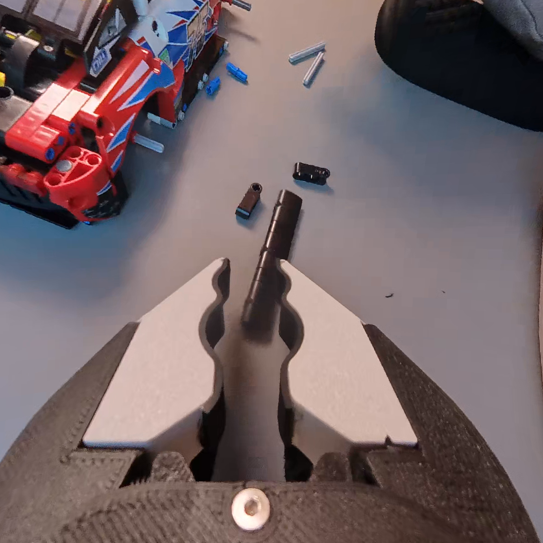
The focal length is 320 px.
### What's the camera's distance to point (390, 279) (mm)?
197

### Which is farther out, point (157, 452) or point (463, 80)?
point (463, 80)

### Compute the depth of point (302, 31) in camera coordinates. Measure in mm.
279

